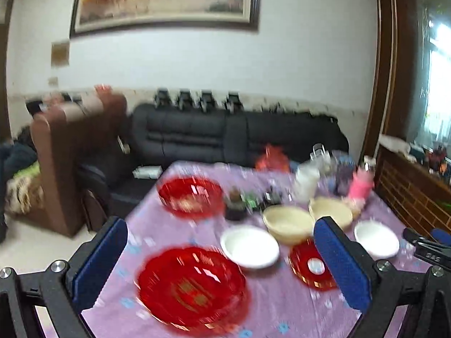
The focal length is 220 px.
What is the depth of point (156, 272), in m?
0.389
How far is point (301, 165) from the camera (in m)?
1.474
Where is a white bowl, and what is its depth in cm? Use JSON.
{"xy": [249, 246], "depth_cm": 50.6}
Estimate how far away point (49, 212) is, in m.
1.204
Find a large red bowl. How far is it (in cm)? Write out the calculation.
Pixel: (191, 197)
Edge pixels: (159, 197), (222, 197)
Apparent size = 222 − 159 = 63 px
Physical size ≈ 19.1 cm
Distance = focal length × physical size ÷ apparent size = 220 × 19.1 ÷ 63 = 66.7 cm
